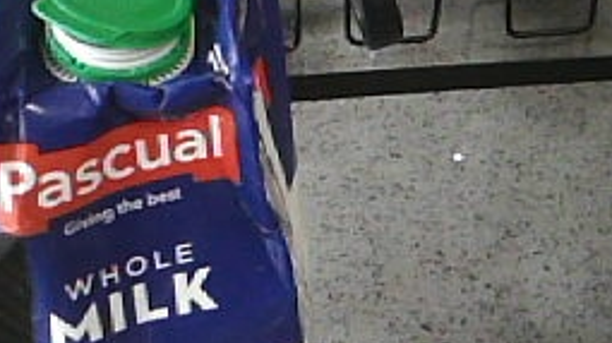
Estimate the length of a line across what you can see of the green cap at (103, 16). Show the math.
Physical size ~ 3.1 cm
Edge pixels: (37, 16), (193, 16)
Apparent size = 193 - 37 = 156 px
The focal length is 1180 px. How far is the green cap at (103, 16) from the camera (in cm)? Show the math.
Depth = focal length * physical size / apparent size = 1180 * 3.1 / 156 = 23.4 cm
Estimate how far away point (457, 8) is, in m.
0.598
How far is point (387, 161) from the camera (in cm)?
50.3
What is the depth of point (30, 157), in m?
0.237
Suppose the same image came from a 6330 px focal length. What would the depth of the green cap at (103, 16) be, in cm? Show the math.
Depth = focal length * physical size / apparent size = 6330 * 3.1 / 156 = 125.8 cm
